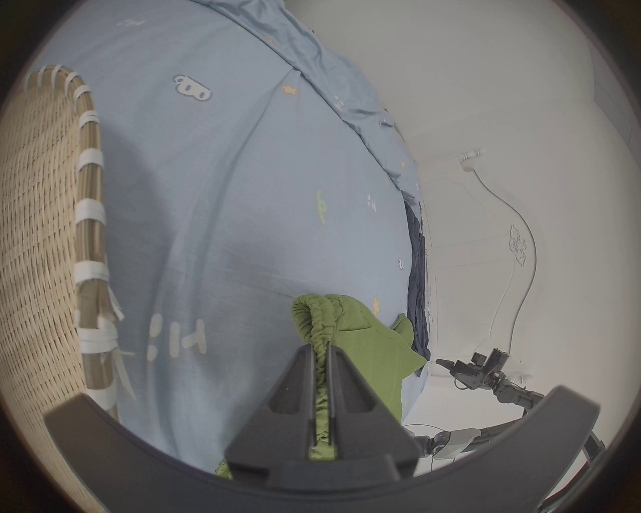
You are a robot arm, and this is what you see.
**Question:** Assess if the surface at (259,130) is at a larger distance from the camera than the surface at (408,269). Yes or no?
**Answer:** No

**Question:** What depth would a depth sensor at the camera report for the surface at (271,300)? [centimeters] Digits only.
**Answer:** 16.5

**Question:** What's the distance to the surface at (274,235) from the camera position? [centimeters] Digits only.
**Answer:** 18.0

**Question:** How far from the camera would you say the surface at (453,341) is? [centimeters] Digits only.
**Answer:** 71.9

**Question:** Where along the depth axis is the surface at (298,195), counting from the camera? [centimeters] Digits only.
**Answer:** 21.7

